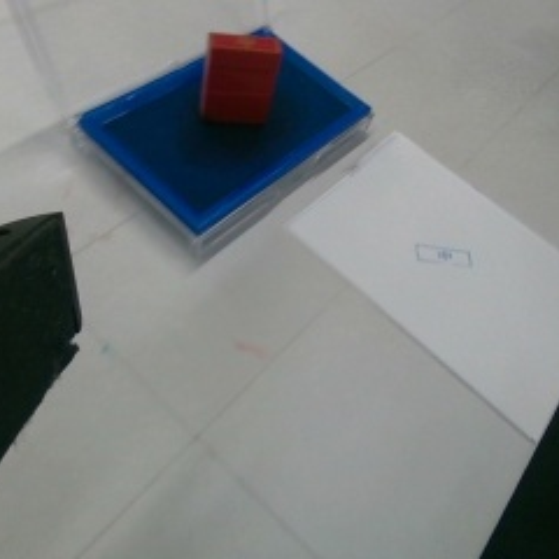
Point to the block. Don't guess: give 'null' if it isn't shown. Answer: (241,75)
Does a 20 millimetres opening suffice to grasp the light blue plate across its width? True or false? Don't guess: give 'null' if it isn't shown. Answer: null
